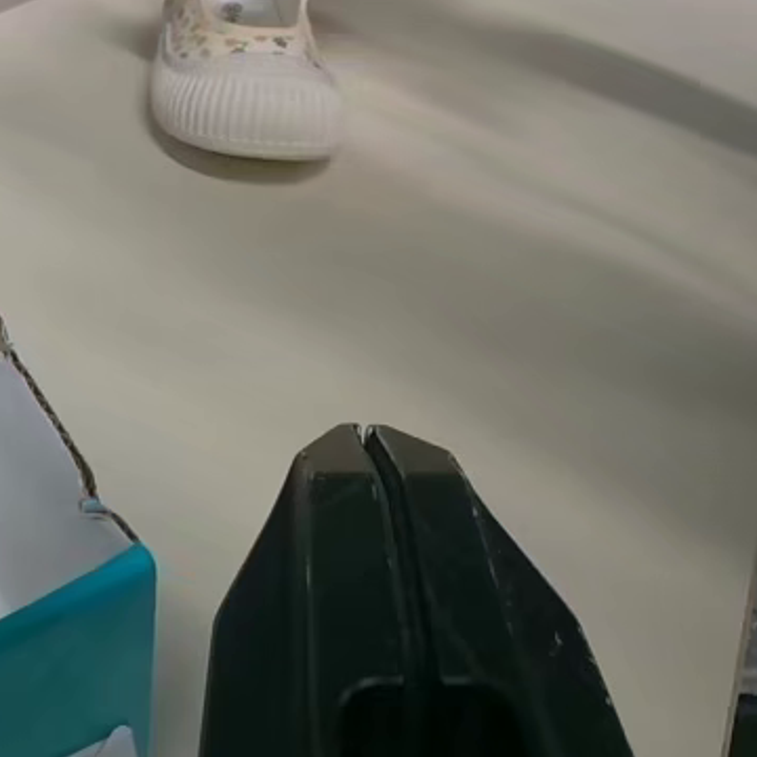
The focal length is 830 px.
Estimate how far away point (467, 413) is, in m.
0.252
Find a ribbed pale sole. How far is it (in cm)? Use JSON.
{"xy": [266, 108], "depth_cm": 31.9}
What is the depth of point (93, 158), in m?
0.318
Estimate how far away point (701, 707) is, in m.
0.197
